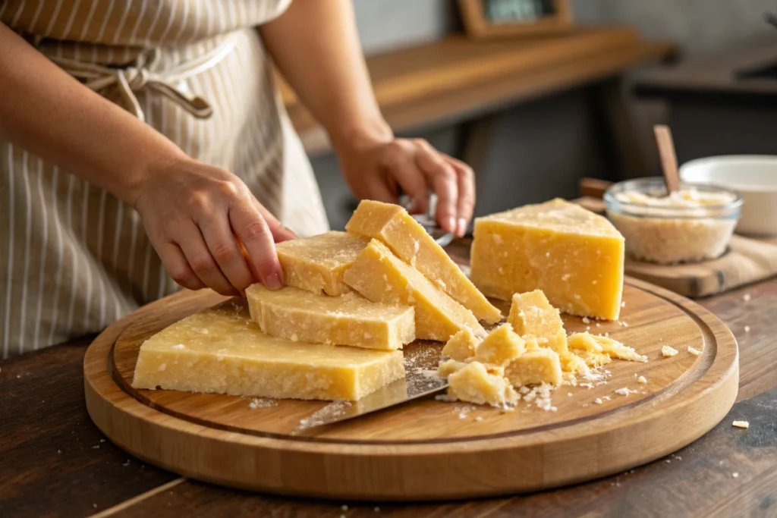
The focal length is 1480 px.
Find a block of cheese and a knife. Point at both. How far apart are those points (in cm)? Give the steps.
Block of cheese: at (258, 362), depth ≈ 100.8 cm
Knife: at (388, 393), depth ≈ 100.3 cm
Offset across the image ≈ 9.1 cm
Depth offset = 100.8 − 100.3 = 0.5 cm
Straight-line distance = √(offset across the image² + depth offset²) = √(9.1² + 0.5²) = 9.1 cm
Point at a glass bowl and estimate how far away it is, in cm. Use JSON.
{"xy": [673, 219], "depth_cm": 130.0}
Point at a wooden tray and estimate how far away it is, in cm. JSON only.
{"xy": [429, 423], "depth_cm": 96.3}
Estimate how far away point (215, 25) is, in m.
1.263
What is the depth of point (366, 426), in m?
0.962
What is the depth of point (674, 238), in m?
1.302
